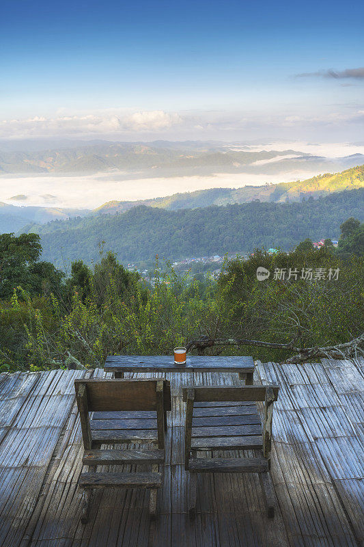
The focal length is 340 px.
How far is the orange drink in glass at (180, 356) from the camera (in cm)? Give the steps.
Edges: (180, 347), (180, 364)
Actual size: about 14.7 cm
Apparent size = 364 - 347 = 17 px
Distance from the camera = focal length * actual size / apparent size = 340 * 14.7 / 17 = 294.0 cm
